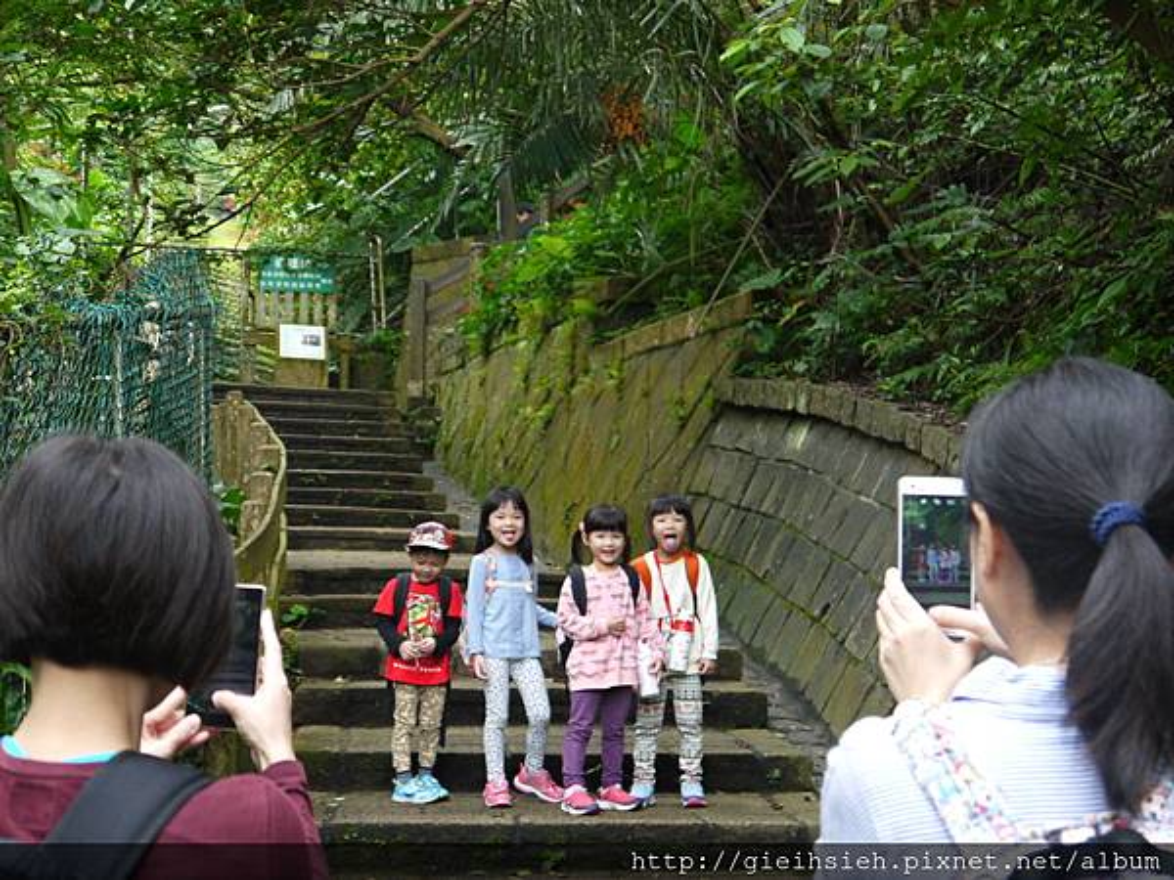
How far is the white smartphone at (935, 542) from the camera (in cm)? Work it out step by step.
Opposite edges: (935, 476), (935, 606)
Physical size across the line of sight ~ 21.0 cm
Apparent size = 606 - 476 = 130 px
Focal length ~ 1480 px
Depth = focal length * physical size / apparent size = 1480 * 21.0 / 130 = 239.1 cm
